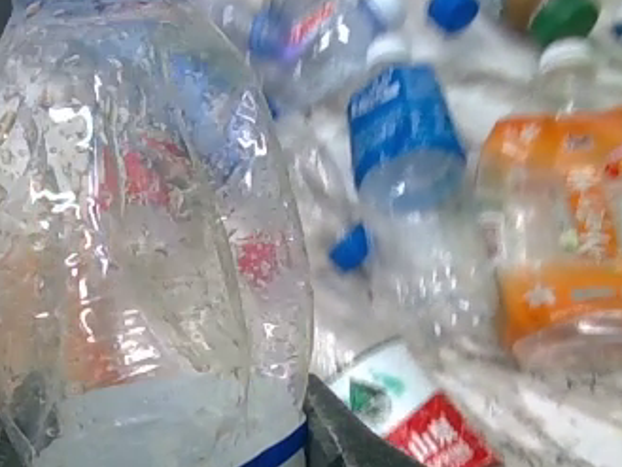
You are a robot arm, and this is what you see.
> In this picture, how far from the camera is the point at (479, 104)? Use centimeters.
52.3 centimetres
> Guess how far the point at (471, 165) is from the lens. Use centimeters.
50.1 centimetres
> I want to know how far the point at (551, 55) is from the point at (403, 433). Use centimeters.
25.2 centimetres
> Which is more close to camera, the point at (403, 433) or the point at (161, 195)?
The point at (161, 195)
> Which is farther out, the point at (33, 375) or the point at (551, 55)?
The point at (551, 55)
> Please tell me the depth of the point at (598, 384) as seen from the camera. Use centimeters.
42.4 centimetres
